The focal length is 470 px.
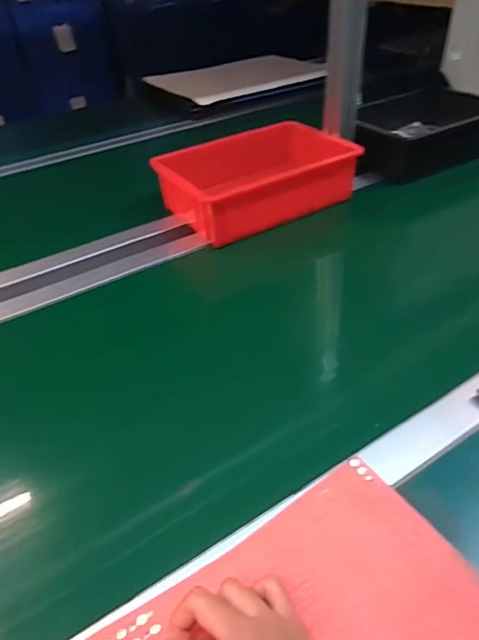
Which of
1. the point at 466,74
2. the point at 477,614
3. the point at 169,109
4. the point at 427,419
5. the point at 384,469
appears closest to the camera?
the point at 477,614

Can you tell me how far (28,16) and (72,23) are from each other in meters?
0.181

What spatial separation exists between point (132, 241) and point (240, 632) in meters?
0.592

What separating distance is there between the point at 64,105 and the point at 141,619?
2371 millimetres

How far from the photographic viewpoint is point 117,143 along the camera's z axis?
46.19 inches

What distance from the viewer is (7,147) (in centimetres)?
222.8

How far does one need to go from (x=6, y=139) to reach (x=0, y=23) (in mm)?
470

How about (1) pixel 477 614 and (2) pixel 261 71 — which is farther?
(2) pixel 261 71

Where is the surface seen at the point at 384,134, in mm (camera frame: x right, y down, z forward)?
(257, -327, 830)

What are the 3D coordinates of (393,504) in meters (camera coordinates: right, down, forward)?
(0.119, 0.143, 0.364)

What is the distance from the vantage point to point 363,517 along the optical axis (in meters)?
0.354

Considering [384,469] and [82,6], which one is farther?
[82,6]

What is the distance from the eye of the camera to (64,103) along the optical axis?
2.208 meters

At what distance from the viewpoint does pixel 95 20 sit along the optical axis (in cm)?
215.8

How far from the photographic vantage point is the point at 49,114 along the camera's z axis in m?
2.219

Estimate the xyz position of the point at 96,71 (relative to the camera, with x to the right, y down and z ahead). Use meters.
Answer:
(-0.689, -1.196, 2.264)

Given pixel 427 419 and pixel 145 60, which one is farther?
pixel 145 60

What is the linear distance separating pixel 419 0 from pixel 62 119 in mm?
1765

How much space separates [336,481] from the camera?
38.1 cm

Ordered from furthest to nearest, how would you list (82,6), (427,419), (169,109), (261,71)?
(169,109) > (82,6) > (261,71) > (427,419)

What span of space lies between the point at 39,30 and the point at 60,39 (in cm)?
8.6

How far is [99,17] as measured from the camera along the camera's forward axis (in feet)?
7.110

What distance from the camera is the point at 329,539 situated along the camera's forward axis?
0.345m
